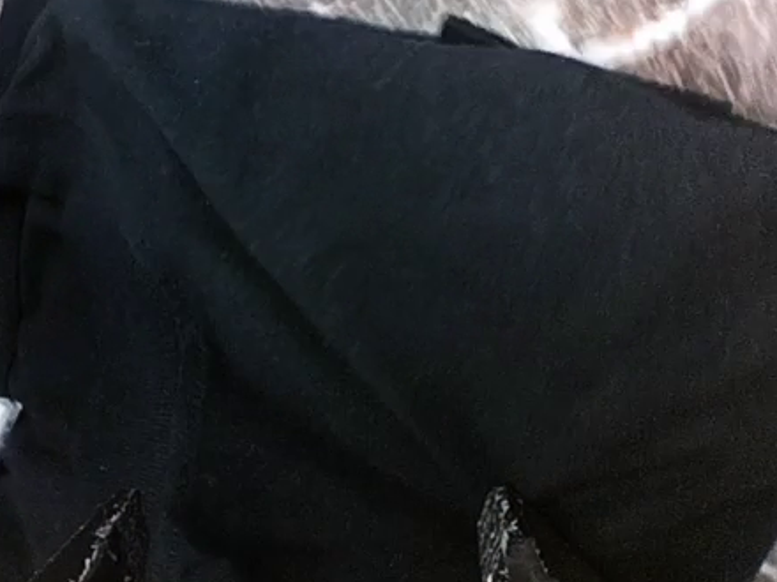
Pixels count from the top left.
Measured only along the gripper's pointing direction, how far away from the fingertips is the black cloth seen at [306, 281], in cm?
~4.0 cm.
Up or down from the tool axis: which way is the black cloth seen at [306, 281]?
Up.
